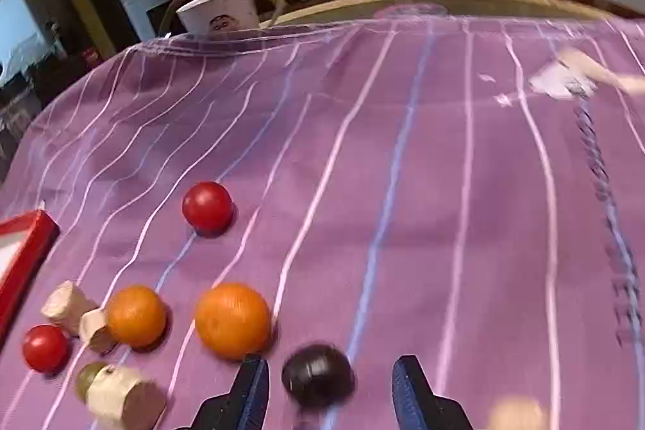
Does the white cup have to move left or right to be centred horizontally in the picture?
Right
Would a robot that picked up the dark plum and carried it to the white cup need to move it farther from the camera or closer to the camera?
Farther
Say whether the white cup appears up or down from the dark plum in the image.
Up
Looking at this image, is the dark plum narrow enough for a gripper whose fingers open to 5.1 cm? Yes or no?
Yes
